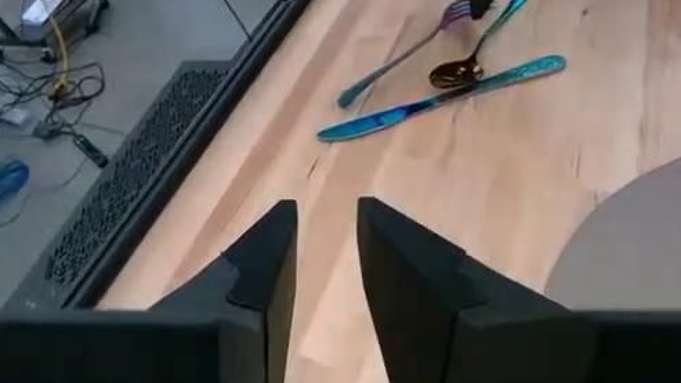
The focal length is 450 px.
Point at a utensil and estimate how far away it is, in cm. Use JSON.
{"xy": [543, 65], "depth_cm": 39.9}
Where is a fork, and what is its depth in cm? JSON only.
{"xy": [457, 10], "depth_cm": 49.2}
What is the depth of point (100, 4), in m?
2.864
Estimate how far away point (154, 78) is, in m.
2.202
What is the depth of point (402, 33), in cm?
49.7
